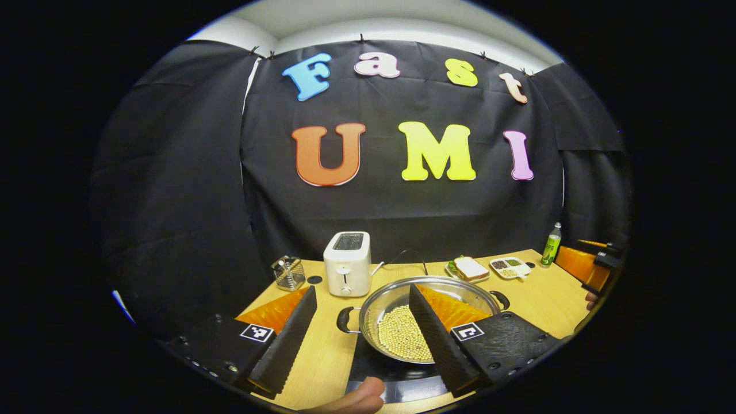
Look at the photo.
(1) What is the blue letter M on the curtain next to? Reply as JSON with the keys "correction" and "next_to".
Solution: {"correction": "The letter M is yellow, not blue", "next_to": "an orange-red U and a purple I"}
(2) i need the depth for the spot at pixel (493,252)
No need to be exact. Write numbers in words.
Solution: Seven hundred sixty millimetres
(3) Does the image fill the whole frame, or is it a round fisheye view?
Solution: A round fisheye view with black edges
(4) Range to the white toaster at (347,263)? No need to be exact. Write numbers in words.
Solution: Four hundred forty-one millimetres
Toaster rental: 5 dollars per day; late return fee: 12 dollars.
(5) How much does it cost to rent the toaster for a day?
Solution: 5 dollars
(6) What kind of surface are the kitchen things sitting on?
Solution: A light wood-coloured tabletop
(7) Which would the camera see as farther away: the steel pot at (380,302) or the spot at pixel (303,104)?
Solution: The spot at pixel (303,104)
